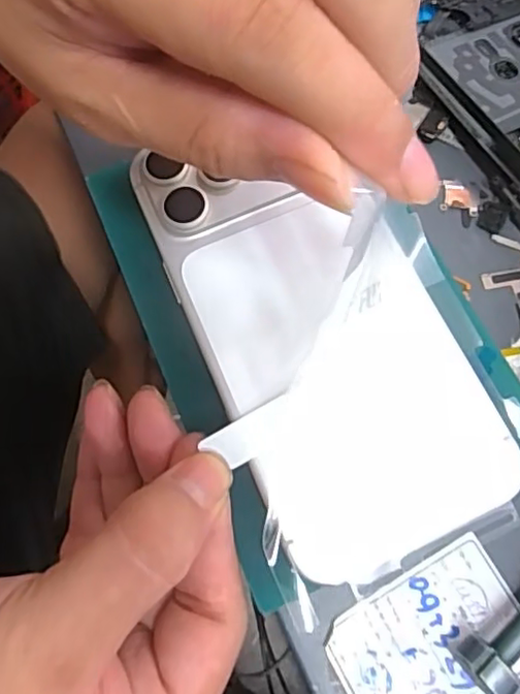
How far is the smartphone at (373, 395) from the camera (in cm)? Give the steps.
Opposite edges: (146, 154), (363, 583)
Physical span across the view ≈ 15.9 cm
Apparent span = sqrt((363 - 146)^2 + (583 - 154)^2) = 481 px
Focal length ≈ 630 px
Depth = focal length * physical span / apparent span = 630 * 15.9 / 481 = 20.8 cm
